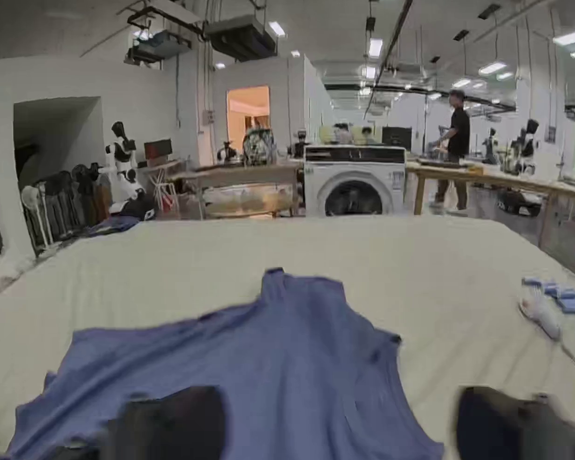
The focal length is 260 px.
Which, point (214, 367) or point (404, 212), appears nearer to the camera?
point (214, 367)

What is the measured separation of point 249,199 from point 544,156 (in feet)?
7.718

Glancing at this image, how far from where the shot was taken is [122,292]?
1.991 ft

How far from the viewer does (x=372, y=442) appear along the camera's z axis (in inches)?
8.66

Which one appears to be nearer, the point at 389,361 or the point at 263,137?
the point at 389,361

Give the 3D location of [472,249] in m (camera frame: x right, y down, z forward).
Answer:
(0.561, 0.044, 0.674)

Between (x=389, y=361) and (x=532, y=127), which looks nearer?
(x=389, y=361)

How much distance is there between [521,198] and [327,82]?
21.484 feet

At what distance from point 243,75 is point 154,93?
2.151 metres

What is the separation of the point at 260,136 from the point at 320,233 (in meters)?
1.128

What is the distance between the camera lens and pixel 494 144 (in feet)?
15.762

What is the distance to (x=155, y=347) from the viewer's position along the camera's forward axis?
0.412 metres

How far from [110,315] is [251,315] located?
0.351 m

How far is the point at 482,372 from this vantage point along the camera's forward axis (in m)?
0.270

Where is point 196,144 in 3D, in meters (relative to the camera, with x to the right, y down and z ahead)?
(-2.185, -2.033, 5.951)

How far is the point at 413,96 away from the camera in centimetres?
668.0

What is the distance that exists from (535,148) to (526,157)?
22.1cm

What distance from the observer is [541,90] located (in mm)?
3559

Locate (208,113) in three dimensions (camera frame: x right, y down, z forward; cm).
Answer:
(-203.6, -290.5, 620.1)

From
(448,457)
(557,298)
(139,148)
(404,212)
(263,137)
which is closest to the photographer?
(448,457)

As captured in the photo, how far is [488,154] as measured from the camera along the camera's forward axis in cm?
495.4

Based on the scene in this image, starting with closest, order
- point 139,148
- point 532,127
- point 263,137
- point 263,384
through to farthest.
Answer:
point 263,384 → point 263,137 → point 532,127 → point 139,148

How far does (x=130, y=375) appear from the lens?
34.8 cm
